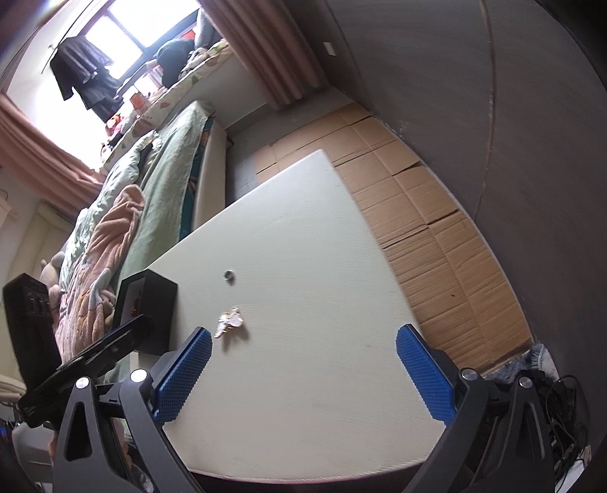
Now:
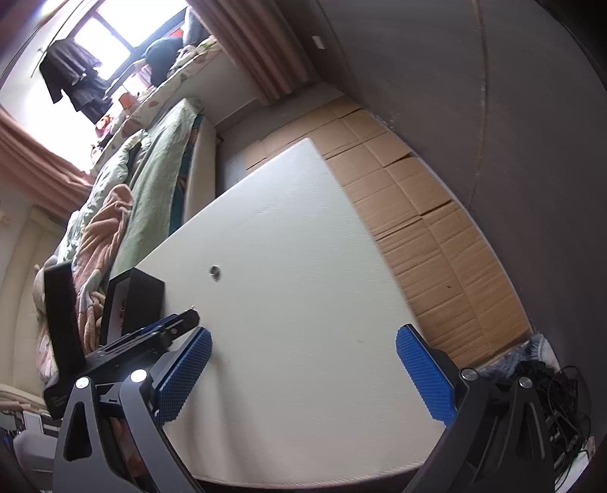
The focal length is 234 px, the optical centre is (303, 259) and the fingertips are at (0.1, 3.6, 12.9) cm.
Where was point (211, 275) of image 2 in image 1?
[225, 279]
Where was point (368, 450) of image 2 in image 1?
[372, 448]
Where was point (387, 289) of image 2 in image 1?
[391, 295]
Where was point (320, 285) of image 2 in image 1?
[331, 291]
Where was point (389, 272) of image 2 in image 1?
[394, 278]
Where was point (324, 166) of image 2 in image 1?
[336, 177]
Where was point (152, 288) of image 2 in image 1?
[165, 289]
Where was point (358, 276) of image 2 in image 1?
[367, 283]
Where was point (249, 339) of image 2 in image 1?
[260, 341]
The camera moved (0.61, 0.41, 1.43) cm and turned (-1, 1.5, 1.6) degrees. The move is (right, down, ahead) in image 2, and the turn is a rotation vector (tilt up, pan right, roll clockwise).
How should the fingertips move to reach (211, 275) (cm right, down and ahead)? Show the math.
Match in image 1: (225, 279)
Lens distortion: small
With the camera's turn undone = (225, 279) rotated by (1, -1.5, -1.6) degrees = (219, 277)
Parallax in x = 219 - 211 = 8 px, too small to triangulate
Depth ≈ 26.4 cm
Right of the camera ≈ -11.1 cm
Down from the camera ≈ 1.9 cm
Offset = (right, down, depth) - fingertips = (-11.1, 1.9, 26.4) - (0.1, 3.6, 12.9) = (-11.2, -1.7, 13.5) cm
Between the fingers? no
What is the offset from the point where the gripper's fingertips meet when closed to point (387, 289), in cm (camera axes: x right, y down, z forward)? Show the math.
Match in image 1: (391, 295)
Lens distortion: small
With the camera's turn undone = (391, 295) rotated by (1, -1.5, -1.6) degrees = (385, 288)
Parallax in x = 385 - 387 = -2 px, too small to triangulate
Depth ≈ 16.6 cm
Right of the camera ≈ 6.2 cm
Down from the camera ≈ 2.3 cm
Offset = (right, down, depth) - fingertips = (6.2, 2.3, 16.6) - (0.1, 3.6, 12.9) = (6.1, -1.3, 3.7) cm
Between the fingers? no
